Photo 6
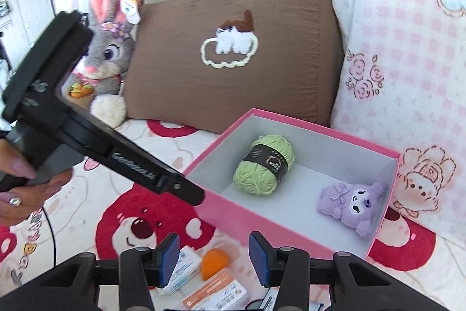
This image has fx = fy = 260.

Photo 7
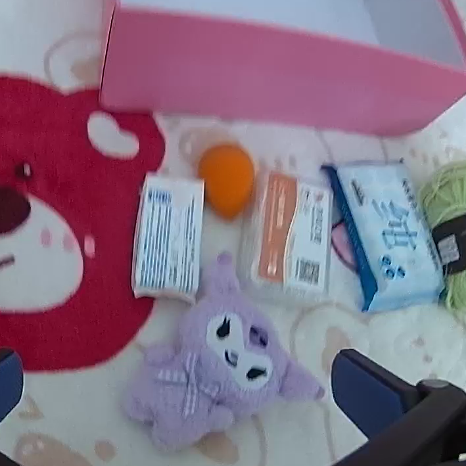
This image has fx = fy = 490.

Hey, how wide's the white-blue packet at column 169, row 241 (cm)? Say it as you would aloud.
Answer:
four centimetres
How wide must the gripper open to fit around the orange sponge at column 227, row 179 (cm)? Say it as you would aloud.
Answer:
four centimetres
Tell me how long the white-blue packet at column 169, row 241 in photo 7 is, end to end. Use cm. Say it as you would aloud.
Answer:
eight centimetres
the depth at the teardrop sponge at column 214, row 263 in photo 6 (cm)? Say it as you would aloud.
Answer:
thirty-seven centimetres
